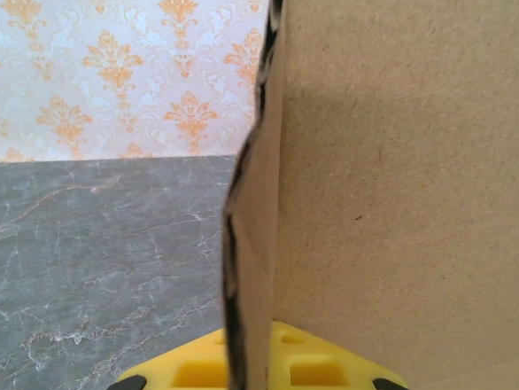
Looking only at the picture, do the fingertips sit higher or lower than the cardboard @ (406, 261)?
Lower

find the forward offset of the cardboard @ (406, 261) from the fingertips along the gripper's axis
28 mm

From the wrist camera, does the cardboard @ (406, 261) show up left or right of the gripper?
Right

